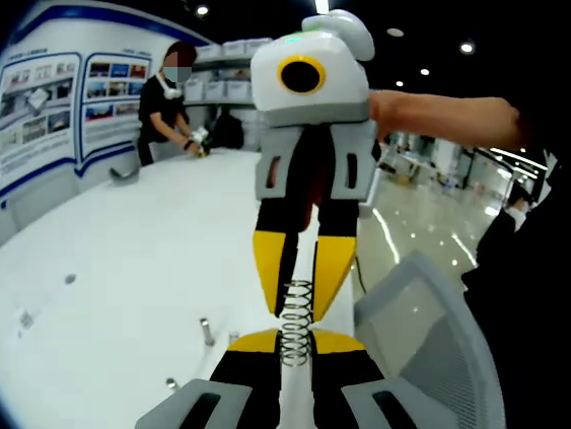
1. Where in the image can you see a person?
x=169, y=102
2. Work out how far the surface at x=425, y=196 is from the camera's viewpoint. Roughly is fine. Spell it out.
four hundred forty centimetres
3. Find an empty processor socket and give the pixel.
not visible
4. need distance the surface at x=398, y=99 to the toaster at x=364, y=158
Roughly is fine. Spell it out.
not in this picture
5. The surface at x=195, y=70 and the surface at x=372, y=143: which one is nearer to the camera?
the surface at x=372, y=143
